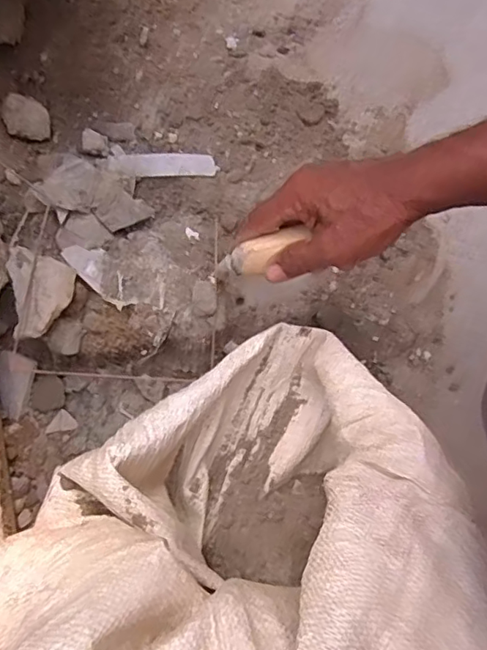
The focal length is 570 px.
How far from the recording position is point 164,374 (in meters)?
0.554

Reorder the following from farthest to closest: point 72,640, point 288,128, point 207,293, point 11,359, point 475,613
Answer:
point 288,128 > point 11,359 > point 207,293 > point 475,613 > point 72,640

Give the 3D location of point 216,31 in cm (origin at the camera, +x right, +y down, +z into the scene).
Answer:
(-3.1, -33.8, 66.1)

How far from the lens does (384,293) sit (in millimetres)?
588

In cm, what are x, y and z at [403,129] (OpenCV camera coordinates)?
(17.8, -21.6, 63.6)

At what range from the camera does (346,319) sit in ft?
1.866

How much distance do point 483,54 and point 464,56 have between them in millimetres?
21

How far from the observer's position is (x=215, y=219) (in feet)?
1.973

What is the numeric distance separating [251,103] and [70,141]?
0.660ft

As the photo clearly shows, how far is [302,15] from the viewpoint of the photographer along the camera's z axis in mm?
665

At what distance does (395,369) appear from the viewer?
21.62 inches

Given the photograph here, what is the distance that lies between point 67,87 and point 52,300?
0.302 metres

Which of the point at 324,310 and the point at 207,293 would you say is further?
the point at 324,310

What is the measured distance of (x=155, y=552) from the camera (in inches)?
12.64

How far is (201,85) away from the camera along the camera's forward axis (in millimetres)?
638

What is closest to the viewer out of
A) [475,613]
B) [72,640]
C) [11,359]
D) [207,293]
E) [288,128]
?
[72,640]

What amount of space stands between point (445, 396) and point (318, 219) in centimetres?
26.1

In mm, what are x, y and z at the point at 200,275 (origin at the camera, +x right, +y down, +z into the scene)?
(-37, -43, 487)

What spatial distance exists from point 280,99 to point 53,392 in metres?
0.391

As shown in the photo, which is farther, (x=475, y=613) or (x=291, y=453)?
(x=291, y=453)

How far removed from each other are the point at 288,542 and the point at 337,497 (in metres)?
0.173

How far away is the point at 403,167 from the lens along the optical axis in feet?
1.246

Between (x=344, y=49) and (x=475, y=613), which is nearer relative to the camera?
(x=475, y=613)
